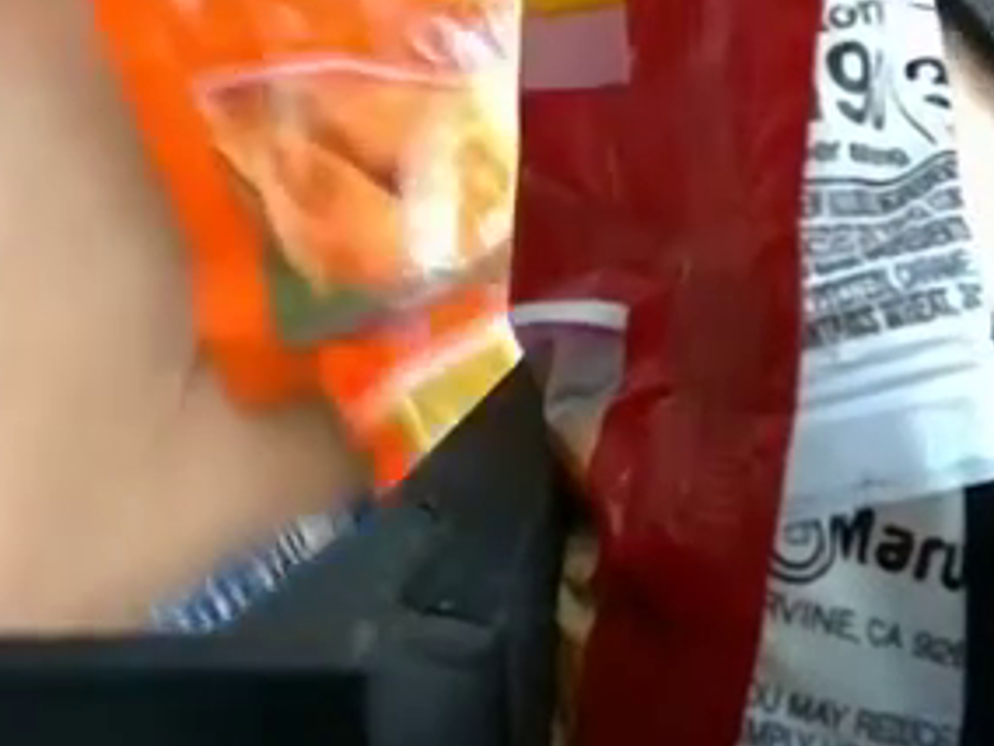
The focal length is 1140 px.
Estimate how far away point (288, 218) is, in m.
0.211
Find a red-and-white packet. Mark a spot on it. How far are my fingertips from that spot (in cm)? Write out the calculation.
Where the fingertips would meet: pixel (703, 407), depth ≈ 10.9 cm
Red-and-white packet: pixel (750, 306), depth ≈ 7.1 cm
Ahead = object depth − fingertip depth = 7.1 − 10.9 = -3.8 cm
Right of the fingertips ≈ -0.1 cm
Down from the fingertips ≈ -1.3 cm
Straight-line distance = √(ahead² + right² + down²) = √((-3.8)² + (-0.1)² + (-1.3)²) = 4.0 cm
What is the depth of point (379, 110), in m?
0.222
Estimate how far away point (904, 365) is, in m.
0.071
